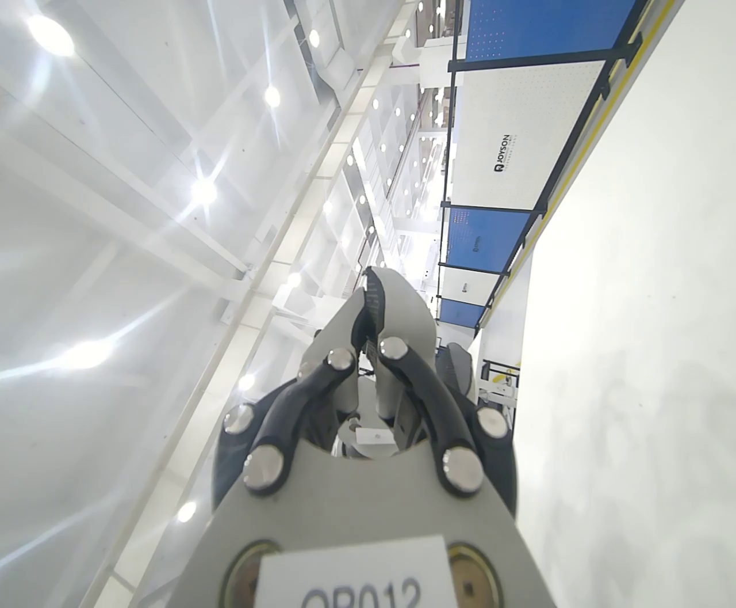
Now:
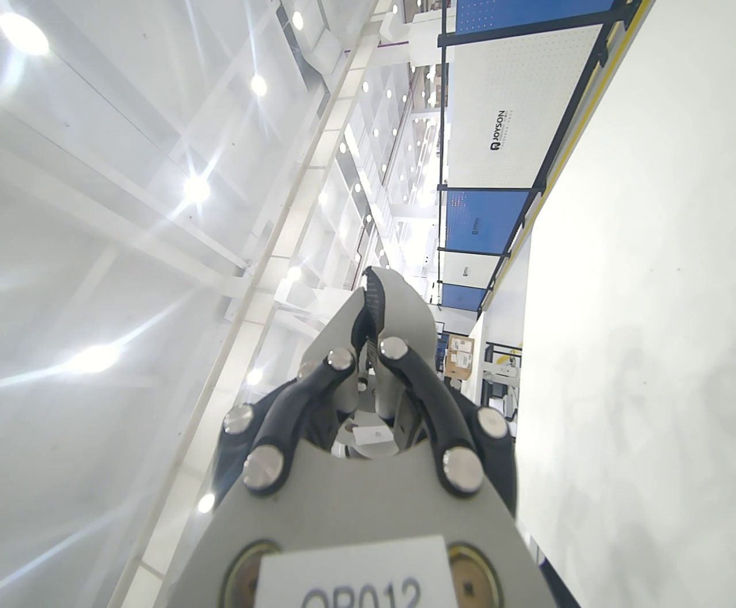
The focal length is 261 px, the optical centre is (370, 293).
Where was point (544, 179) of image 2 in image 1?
[545, 203]
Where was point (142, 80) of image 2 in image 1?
[160, 84]
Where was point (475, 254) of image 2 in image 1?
[475, 271]
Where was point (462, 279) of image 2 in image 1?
[461, 295]
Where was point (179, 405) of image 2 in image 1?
[167, 406]
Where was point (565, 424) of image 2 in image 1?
[561, 443]
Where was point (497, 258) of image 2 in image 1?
[496, 276]
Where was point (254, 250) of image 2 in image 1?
[256, 254]
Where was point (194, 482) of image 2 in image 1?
[176, 488]
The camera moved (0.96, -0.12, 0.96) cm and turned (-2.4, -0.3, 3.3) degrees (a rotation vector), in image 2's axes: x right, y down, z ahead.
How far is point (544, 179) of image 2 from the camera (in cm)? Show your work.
Same point in image 1: (545, 203)
Lens distortion: small
Without the rotation = (545, 203) rotated by (2.4, 0.3, -3.3) degrees = (544, 180)
Disparity in y = 180 - 179 = 1 px, too small to triangulate
Depth by eye ≈ 257.0 cm
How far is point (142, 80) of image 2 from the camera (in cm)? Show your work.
Same point in image 1: (160, 84)
Lens distortion: too large to triangulate
Depth by eye ≈ 475.3 cm
